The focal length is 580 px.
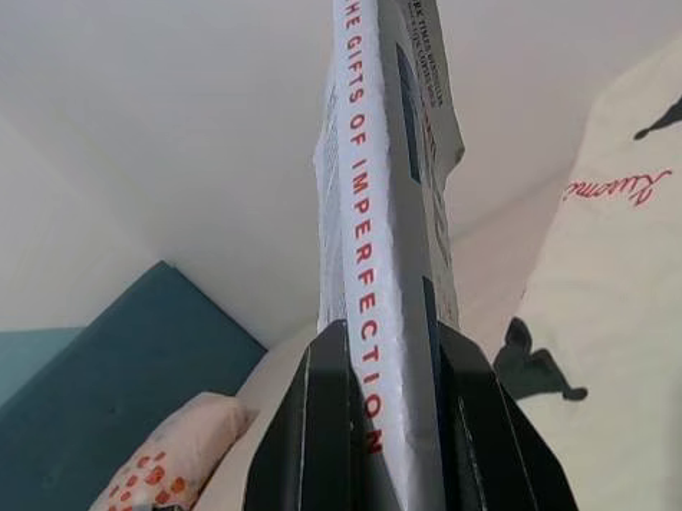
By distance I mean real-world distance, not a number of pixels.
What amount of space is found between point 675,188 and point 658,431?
300mm

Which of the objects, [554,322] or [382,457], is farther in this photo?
[554,322]

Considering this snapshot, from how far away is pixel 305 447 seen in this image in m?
0.069

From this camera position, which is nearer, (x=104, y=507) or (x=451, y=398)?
(x=451, y=398)

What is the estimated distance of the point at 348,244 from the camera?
0.321 ft

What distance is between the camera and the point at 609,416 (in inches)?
16.13

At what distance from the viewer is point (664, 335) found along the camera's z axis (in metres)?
0.428

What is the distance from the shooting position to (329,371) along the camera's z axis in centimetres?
8.3

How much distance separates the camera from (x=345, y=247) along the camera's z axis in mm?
98

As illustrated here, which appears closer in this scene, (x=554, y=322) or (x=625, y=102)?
(x=554, y=322)

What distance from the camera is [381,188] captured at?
0.101 meters

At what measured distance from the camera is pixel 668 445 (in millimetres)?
348

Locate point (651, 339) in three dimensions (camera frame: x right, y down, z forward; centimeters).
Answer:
(23.7, 6.4, 43.8)

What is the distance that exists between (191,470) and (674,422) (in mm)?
1059

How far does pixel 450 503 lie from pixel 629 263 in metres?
0.533

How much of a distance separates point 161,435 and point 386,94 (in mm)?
1298

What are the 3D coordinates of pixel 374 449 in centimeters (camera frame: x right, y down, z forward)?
(0.4, 2.5, 7.4)
